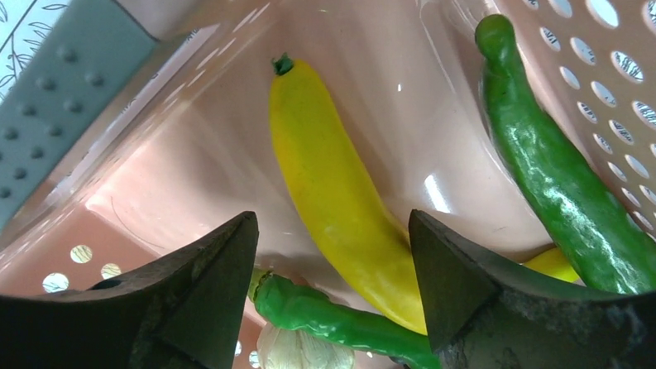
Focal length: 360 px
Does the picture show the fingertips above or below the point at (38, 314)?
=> above
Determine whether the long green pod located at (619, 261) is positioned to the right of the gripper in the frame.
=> yes
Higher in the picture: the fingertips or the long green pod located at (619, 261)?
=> the fingertips
